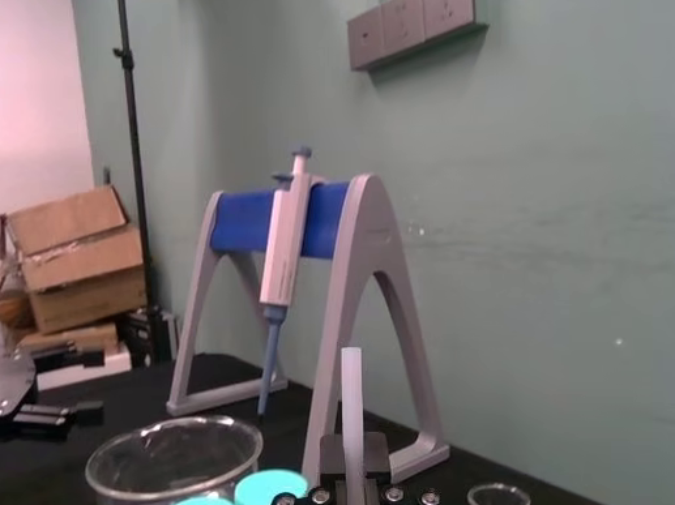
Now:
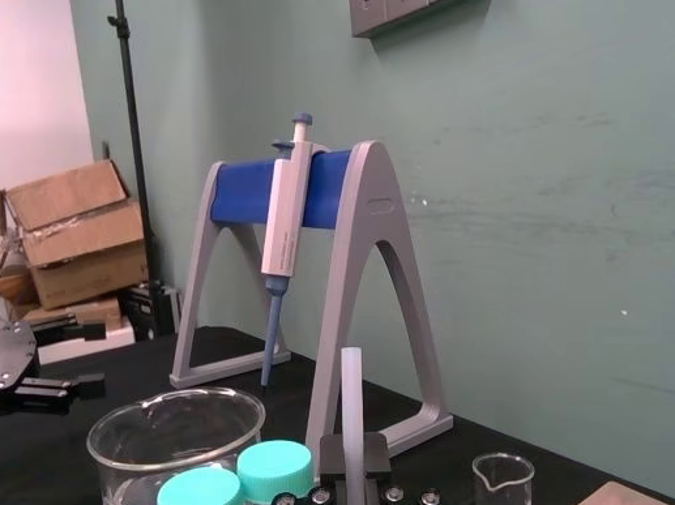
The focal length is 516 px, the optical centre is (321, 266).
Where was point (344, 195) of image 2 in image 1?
[341, 226]
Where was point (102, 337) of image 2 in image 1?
[101, 364]
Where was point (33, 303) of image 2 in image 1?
[30, 327]
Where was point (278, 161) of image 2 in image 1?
[278, 192]
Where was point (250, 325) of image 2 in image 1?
[247, 353]
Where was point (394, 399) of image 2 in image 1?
[391, 429]
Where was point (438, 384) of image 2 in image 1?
[434, 413]
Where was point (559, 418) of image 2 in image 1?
[556, 448]
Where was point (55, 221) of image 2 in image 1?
[55, 245]
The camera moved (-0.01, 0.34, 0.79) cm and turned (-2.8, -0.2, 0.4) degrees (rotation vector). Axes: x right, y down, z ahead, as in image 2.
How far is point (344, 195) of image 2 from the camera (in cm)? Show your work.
In image 1: (341, 226)
Lens distortion: small
Without the rotation = (341, 226) rotated by (2.8, 0.2, -0.4) degrees = (343, 200)
Shift in y = 200 - 195 = 5 px, too small to triangulate
Estimated depth ≈ 41.2 cm
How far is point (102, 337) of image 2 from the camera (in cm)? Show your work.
In image 1: (101, 364)
Lens distortion: small
Without the rotation = (101, 364) rotated by (2.8, 0.2, -0.4) degrees = (105, 339)
Shift in x = 105 - 102 = 3 px, too small to triangulate
Estimated depth ≈ 46.1 cm
